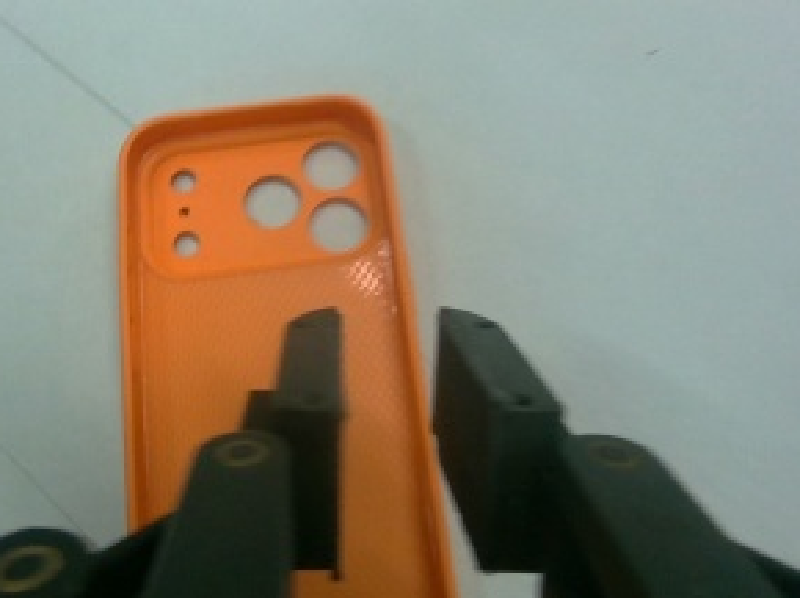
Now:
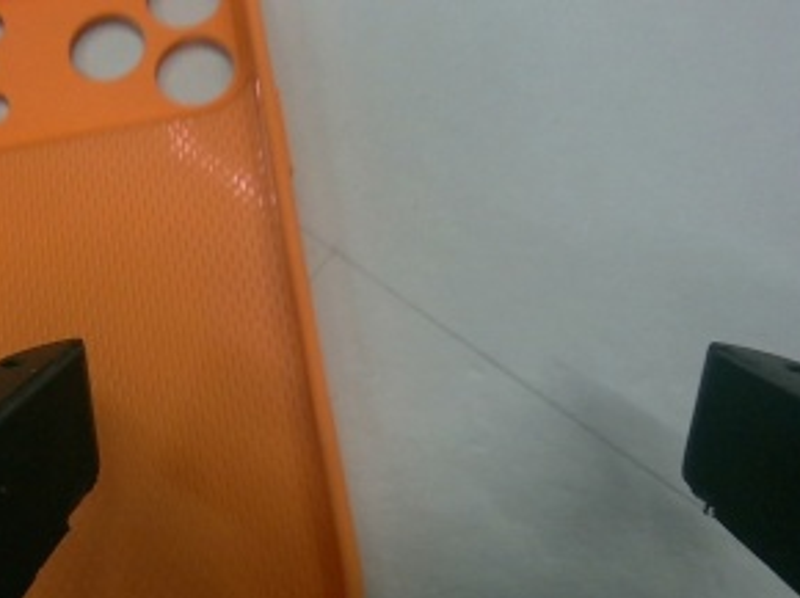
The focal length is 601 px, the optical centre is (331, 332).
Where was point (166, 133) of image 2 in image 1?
[317, 273]
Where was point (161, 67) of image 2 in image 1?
[312, 220]
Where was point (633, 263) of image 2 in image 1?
[662, 395]
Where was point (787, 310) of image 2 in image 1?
[776, 437]
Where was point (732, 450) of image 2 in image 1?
on the gripper
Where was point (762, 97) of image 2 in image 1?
[764, 272]
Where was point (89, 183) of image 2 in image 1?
[260, 308]
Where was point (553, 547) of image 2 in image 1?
out of view
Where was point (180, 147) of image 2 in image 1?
[327, 285]
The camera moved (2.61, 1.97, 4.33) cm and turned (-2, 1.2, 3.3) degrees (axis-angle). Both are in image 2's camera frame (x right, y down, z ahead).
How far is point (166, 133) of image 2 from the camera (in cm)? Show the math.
Same point in image 1: (317, 273)
Lens distortion: small
Corrected for the turn = (317, 273) rotated by (2, -1.2, -3.3) degrees = (300, 253)
Disparity in x = 300 - 166 = 134 px
Pixels from centre = 300 - 331 = -31 px
Depth = (focal length * move right - pixels from centre * move ahead) / disparity = (601 * 2.61 - (-31) * 4.33) / 134 = (1568.61 - (-134.23)) / 134 = 1702.84 / 134 = 12.7 cm
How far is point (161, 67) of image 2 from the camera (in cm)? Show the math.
Same point in image 1: (312, 220)
Lens distortion: small
Corrected for the turn = (312, 220) rotated by (2, -1.2, -3.3) degrees = (292, 200)
Disparity in y = 200 - 67 = 133 px
Pixels from centre = 200 - 332 = -132 px
Depth = (focal length * move down - pixels from centre * move ahead) / disparity = (601 * 1.97 - (-132) * 4.33) / 133 = (1183.97 - (-571.56)) / 133 = 1755.53 / 133 = 13.2 cm
